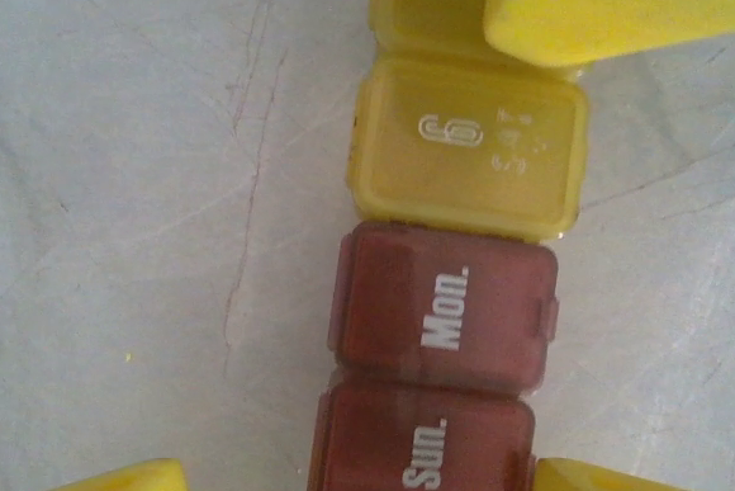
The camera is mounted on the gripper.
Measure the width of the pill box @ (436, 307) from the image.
2.7 cm
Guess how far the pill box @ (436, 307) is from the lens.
8.7 cm
